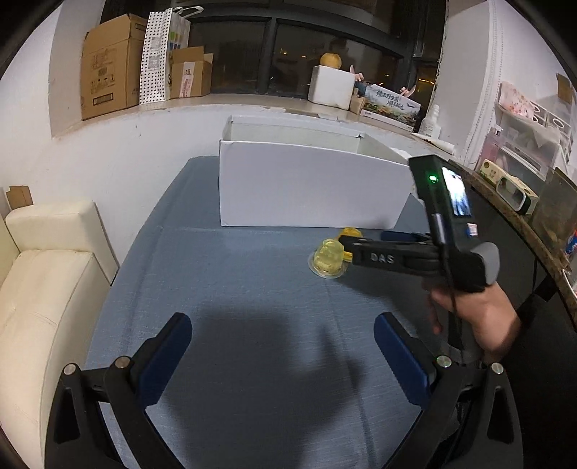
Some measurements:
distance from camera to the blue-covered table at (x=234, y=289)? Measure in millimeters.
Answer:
Approx. 225 millimetres
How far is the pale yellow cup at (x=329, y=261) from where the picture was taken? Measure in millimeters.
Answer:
Approx. 251 millimetres
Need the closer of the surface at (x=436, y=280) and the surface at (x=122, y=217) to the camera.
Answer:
The surface at (x=436, y=280)
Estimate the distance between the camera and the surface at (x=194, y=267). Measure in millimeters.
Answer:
Approx. 237 millimetres
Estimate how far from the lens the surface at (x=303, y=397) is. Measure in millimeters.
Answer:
Approx. 153 millimetres
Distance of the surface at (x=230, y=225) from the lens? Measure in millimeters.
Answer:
Approx. 297 millimetres
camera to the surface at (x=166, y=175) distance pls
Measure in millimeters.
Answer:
Approx. 537 millimetres
